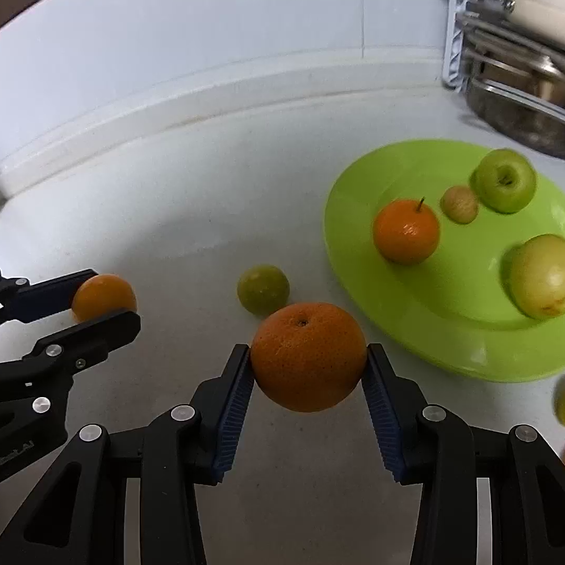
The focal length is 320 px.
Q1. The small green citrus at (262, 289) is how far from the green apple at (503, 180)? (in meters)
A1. 0.182 metres

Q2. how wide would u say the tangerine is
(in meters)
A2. 0.040 metres

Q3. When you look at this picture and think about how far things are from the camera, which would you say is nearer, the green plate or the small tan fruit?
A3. the green plate

